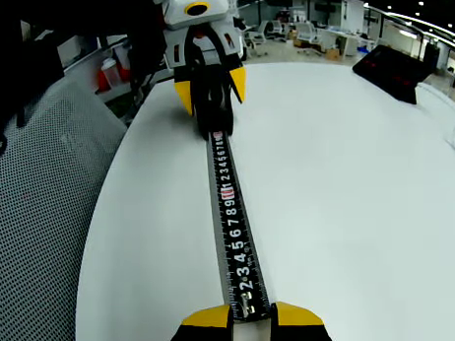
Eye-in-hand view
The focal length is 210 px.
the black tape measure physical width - 3 centimeters
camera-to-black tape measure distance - 12 centimeters
